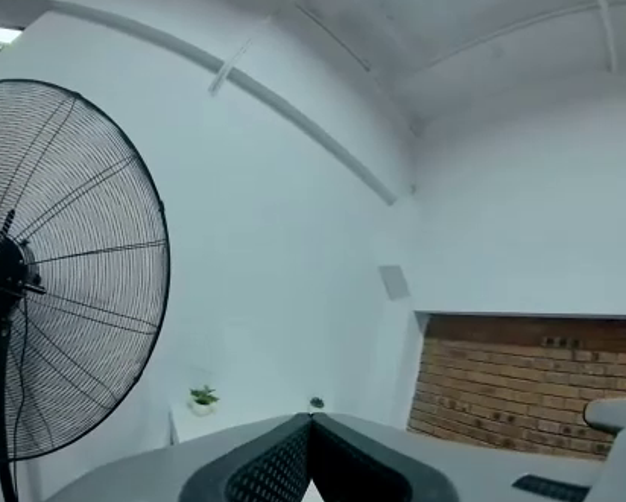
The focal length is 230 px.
### Depth check: which is nearer the camera, pixel 99,370 or pixel 363,111?
pixel 99,370

### Distance from camera to pixel 502,184: does it exceed 50 centimetres? Yes or no?
Yes

### Pixel 363,111 is how far from pixel 330,125 (cm)? A rough figure will do. Just the number.
40

### Estimate how far from the lens pixel 330,125 is. (Unit: cm) A rough figure will do. Just the number.
119

### pixel 339,238 or pixel 104,219 nearer to camera
pixel 104,219

### How far back from the lens is pixel 201,136 (cm)? A rough figure will do. Just the number.
82

### Estimate, in the real 3D scene, the distance from pixel 104,219 to pixel 99,370. (Unit: cm) A rough figure will do. Just the number.
30

